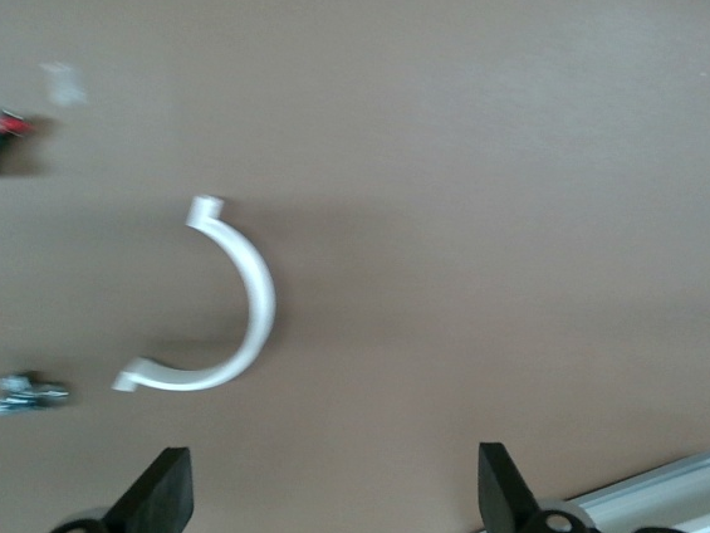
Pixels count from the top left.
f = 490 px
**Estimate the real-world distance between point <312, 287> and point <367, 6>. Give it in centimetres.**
22.7 cm

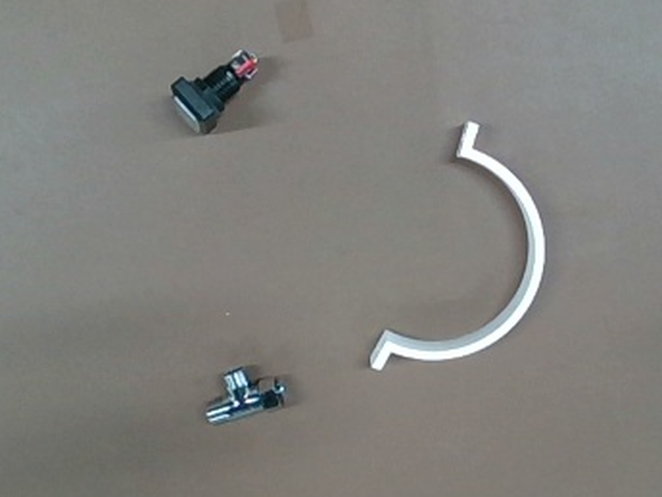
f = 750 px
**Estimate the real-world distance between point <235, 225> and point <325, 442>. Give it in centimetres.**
18.0 cm

